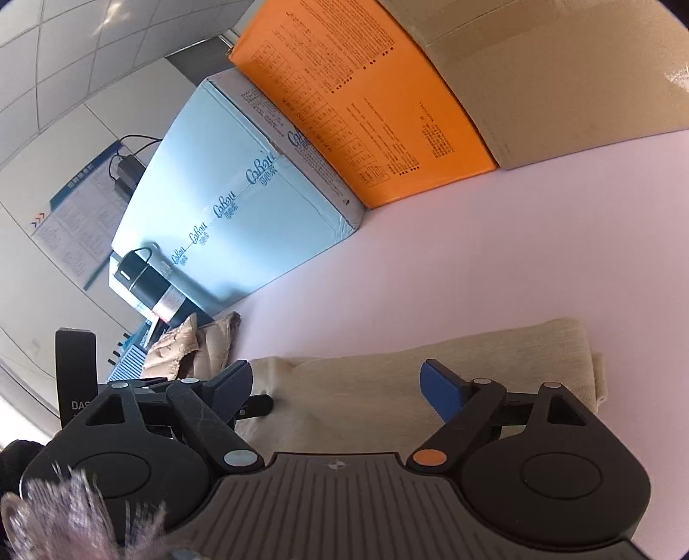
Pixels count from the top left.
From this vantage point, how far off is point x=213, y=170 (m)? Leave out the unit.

0.386

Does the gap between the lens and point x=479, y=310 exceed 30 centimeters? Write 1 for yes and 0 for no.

0

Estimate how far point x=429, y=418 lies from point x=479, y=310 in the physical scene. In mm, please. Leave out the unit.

83

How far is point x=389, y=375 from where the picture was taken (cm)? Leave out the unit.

19.8

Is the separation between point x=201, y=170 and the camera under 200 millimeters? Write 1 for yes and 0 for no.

0

